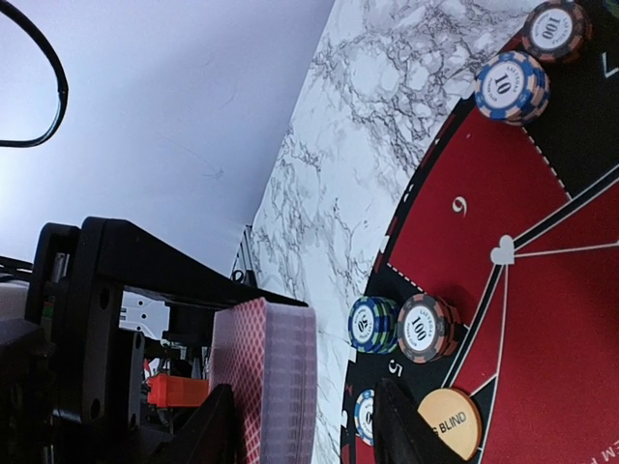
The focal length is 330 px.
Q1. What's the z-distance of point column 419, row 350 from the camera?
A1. about 172 mm

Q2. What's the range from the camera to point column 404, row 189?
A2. about 235 mm

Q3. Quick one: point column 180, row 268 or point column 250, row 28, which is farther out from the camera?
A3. point column 250, row 28

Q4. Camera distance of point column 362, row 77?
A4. about 324 mm

